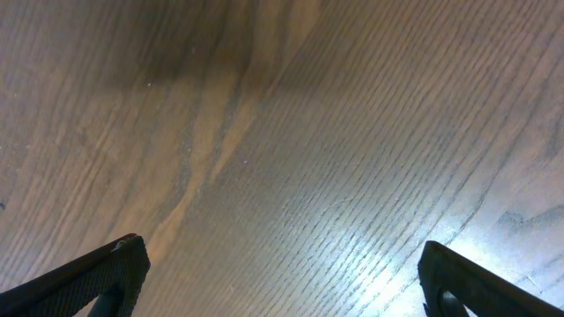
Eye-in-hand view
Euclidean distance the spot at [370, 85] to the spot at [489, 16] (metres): 0.08
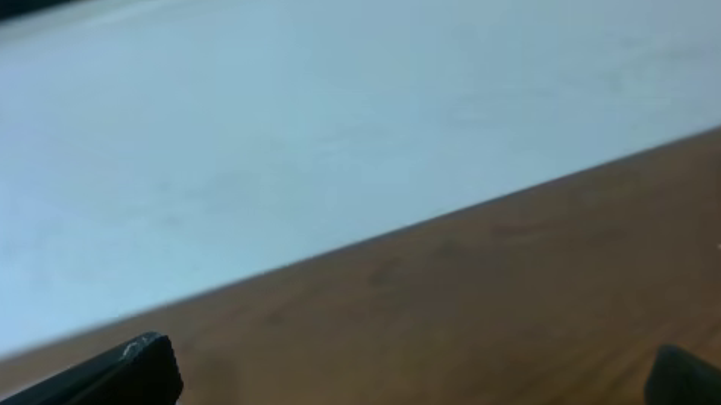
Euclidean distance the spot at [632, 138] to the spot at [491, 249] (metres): 0.25
